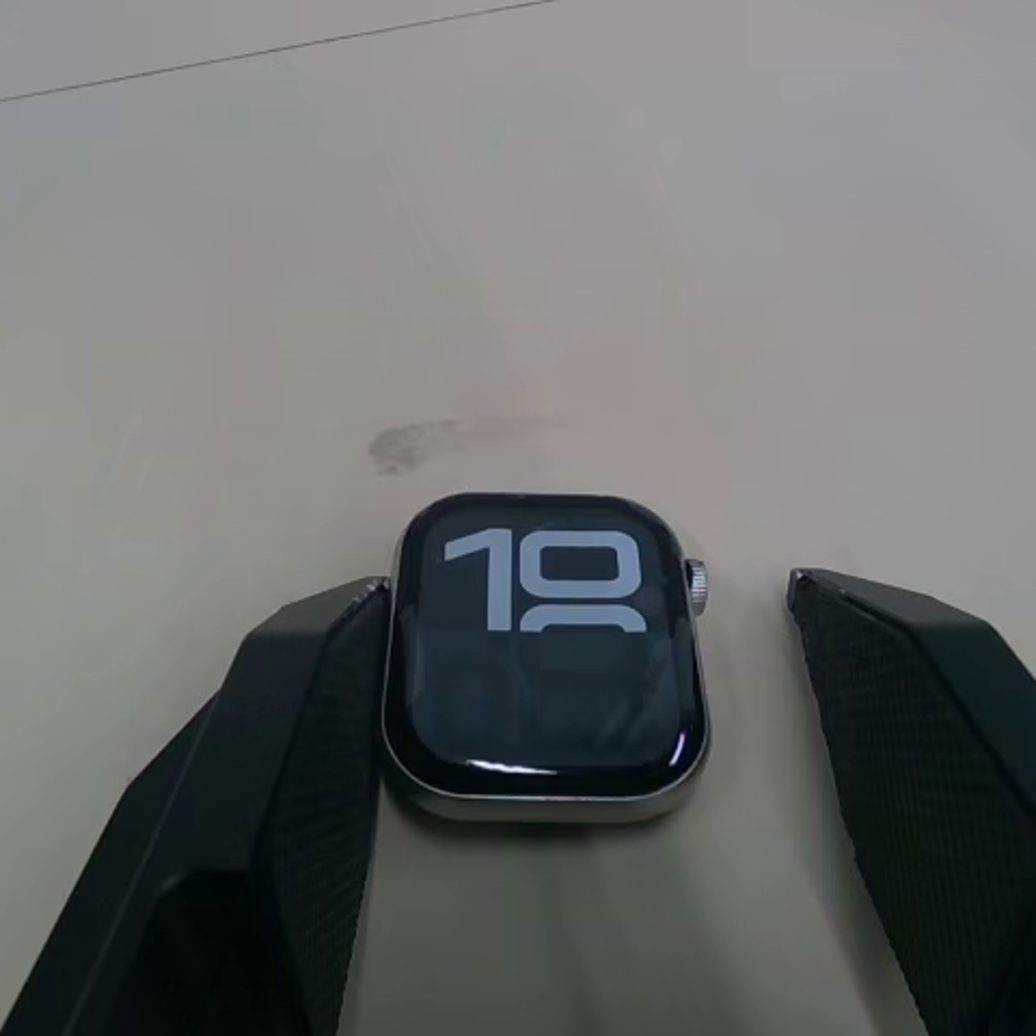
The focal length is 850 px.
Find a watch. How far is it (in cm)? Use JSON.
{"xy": [544, 700], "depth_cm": 8.6}
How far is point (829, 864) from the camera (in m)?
0.088
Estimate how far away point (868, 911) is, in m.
0.085
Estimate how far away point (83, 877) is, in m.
0.061
